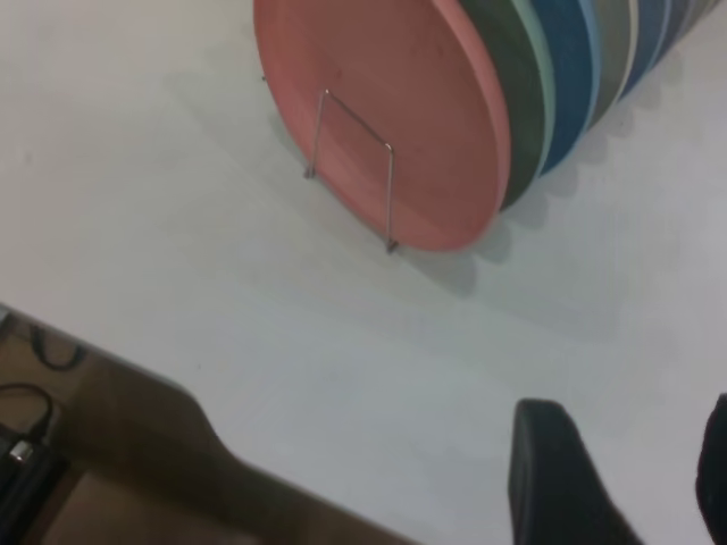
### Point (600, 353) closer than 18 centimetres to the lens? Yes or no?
no

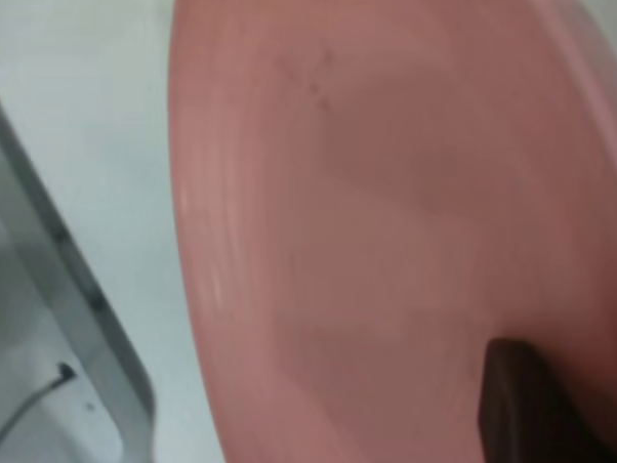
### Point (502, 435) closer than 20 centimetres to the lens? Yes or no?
yes

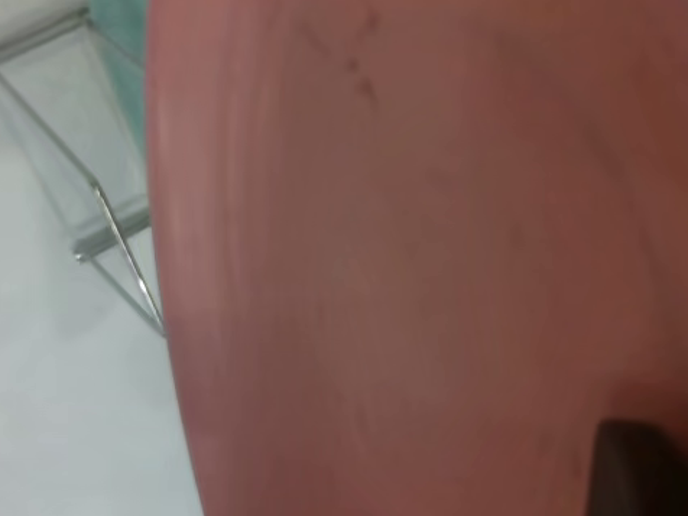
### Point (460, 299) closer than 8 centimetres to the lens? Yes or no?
no

